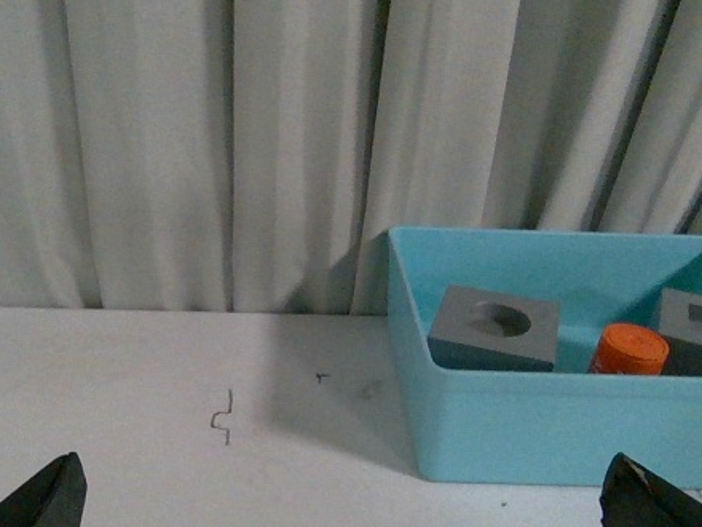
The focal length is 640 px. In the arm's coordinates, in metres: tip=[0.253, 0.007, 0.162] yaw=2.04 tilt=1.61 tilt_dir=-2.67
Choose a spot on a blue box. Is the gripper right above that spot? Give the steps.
Blue box: at (512, 431)
Going straight down, the gripper lands: below the picture
Error right in the picture ~ 0.159 m
Error up in the picture ~ 0.261 m
Picture right, in the arm's axes = (cos(yaw), sin(yaw)) = (cos(2.04), sin(2.04)) = (-0.452, 0.892)
Picture up, in the arm's axes = (-sin(yaw), cos(yaw)) = (-0.892, -0.452)
Move = error right * picture right + error up * picture up = 0.159 * (-0.452, 0.892) + 0.261 * (-0.892, -0.452) = (-0.305, 0.024) m
Goal = tip + move = (0.253, 0.007) + (-0.305, 0.024) = (-0.052, 0.031) m
Length of the move = sqrt((-0.305)**2 + 0.024**2) = 0.306 m
Lined up (within 0.02 m)? 0.306 >= 0.02, so no
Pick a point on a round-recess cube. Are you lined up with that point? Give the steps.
Round-recess cube: at (495, 329)
Going straight down, the gripper lands: below the picture
Error right in the picture ~ 0.171 m
Error up in the picture ~ 0.353 m
Picture right, in the arm's axes = (cos(yaw), sin(yaw)) = (cos(2.04), sin(2.04)) = (-0.452, 0.892)
Picture up, in the arm's axes = (-sin(yaw), cos(yaw)) = (-0.892, -0.452)
Move = error right * picture right + error up * picture up = 0.171 * (-0.452, 0.892) + 0.353 * (-0.892, -0.452) = (-0.392, -0.007) m
Goal = tip + move = (0.253, 0.007) + (-0.392, -0.007) = (-0.139, 0.000) m
Length of the move = sqrt((-0.392)**2 + (-0.007)**2) = 0.392 m
Lined up (within 0.02 m)? 0.392 >= 0.02, so no
